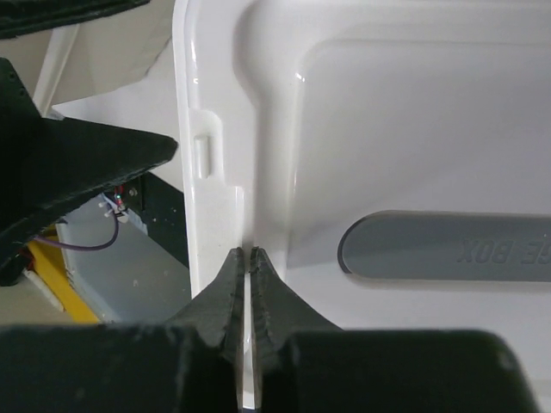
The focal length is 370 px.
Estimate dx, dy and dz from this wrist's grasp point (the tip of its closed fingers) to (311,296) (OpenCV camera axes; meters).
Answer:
(0.029, 0.024, 0.025)

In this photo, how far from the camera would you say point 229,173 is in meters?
0.136

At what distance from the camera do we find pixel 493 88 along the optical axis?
13.1cm

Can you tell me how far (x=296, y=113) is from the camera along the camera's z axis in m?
0.133

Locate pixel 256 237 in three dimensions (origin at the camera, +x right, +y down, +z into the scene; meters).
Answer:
(-0.009, 0.013, 0.154)

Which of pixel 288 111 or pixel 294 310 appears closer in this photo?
pixel 294 310

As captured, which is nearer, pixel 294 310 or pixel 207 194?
pixel 294 310

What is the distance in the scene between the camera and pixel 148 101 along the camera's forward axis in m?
0.476

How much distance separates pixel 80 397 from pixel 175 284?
2.022 ft

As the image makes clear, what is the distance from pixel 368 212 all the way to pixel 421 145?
0.033 metres

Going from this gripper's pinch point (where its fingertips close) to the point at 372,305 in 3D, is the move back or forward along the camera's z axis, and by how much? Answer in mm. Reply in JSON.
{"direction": "forward", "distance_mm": 29}

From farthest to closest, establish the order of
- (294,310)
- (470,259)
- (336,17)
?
(470,259), (336,17), (294,310)

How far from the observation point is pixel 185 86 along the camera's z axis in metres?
0.121

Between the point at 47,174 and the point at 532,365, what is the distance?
26.1cm

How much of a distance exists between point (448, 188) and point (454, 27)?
0.190 ft

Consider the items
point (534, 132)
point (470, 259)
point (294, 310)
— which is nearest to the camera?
point (294, 310)

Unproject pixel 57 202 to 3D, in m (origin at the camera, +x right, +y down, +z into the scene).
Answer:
(-0.103, -0.002, 0.166)

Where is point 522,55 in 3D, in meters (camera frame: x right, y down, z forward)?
(0.080, -0.049, 0.126)

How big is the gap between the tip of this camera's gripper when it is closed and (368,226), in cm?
5.2

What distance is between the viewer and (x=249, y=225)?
14.7 cm

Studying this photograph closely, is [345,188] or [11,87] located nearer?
[345,188]

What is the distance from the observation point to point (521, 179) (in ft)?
0.484

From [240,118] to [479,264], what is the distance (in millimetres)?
122

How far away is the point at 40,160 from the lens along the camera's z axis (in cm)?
17.5

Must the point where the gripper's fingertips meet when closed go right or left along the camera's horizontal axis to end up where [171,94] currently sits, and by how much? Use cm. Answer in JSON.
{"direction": "left", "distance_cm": 11.5}

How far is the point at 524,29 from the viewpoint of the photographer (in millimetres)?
122

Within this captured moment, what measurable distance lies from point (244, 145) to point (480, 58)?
83mm
